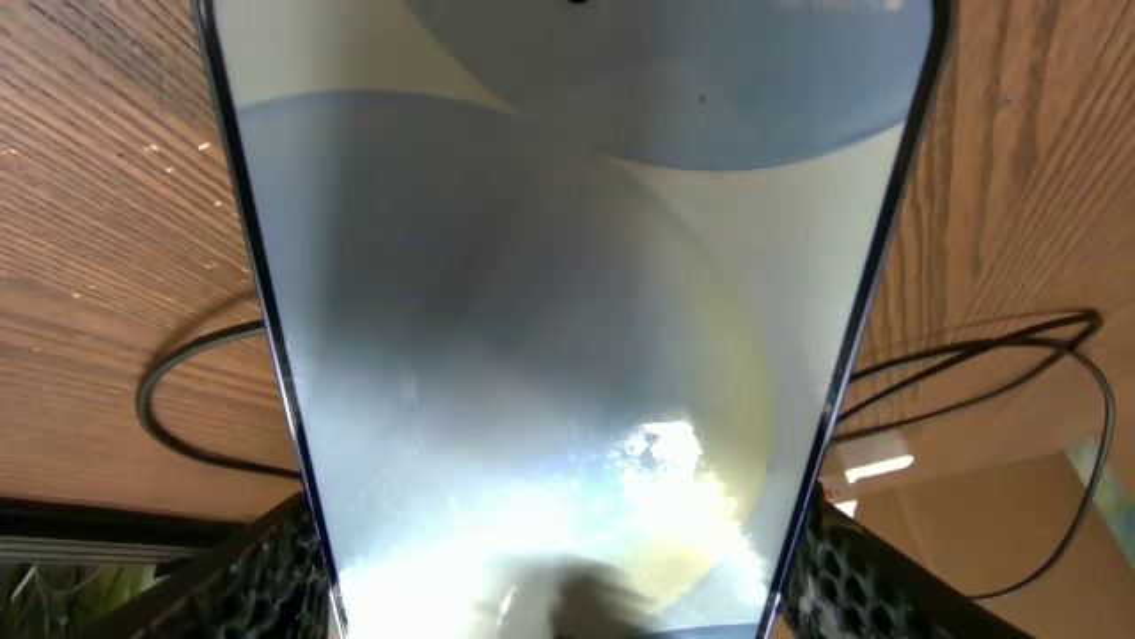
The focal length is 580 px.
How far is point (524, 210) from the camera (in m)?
0.07
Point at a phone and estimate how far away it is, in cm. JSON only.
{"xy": [570, 187], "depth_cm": 6.5}
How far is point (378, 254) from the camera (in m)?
0.07
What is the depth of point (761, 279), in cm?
6.9
